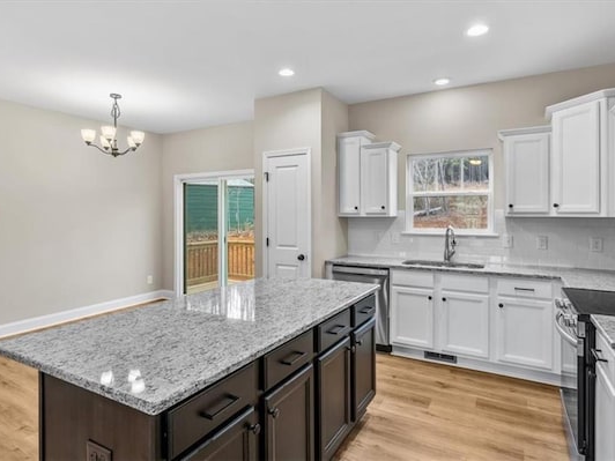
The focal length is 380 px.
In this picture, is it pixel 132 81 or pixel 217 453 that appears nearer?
pixel 217 453

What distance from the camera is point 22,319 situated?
15.1 ft

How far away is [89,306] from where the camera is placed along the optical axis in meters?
5.34

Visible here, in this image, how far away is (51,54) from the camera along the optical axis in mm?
3220

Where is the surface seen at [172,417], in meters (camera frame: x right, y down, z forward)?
(-0.38, 0.52, 1.06)

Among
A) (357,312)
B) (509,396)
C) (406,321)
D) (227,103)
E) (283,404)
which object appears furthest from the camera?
(227,103)

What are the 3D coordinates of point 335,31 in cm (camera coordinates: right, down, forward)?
(21, -151, 288)

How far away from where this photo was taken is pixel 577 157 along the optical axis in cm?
315

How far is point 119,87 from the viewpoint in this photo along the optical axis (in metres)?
4.04

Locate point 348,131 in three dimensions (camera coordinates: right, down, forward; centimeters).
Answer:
(50, -122, 468)

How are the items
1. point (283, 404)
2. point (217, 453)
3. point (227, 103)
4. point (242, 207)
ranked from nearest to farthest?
point (217, 453) < point (283, 404) < point (227, 103) < point (242, 207)

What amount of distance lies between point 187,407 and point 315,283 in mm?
1615

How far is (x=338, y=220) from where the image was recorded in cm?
444

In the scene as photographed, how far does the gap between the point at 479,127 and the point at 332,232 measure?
1885 mm

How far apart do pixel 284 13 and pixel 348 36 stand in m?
0.58

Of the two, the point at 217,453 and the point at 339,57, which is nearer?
the point at 217,453

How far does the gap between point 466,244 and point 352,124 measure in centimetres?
194

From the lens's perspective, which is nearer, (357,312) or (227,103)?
(357,312)

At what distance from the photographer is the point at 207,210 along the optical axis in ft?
20.2

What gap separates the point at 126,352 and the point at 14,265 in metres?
4.29

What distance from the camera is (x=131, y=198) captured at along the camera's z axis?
592 cm

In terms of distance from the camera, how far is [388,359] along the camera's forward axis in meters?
3.77

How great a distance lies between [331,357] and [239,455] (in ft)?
2.51
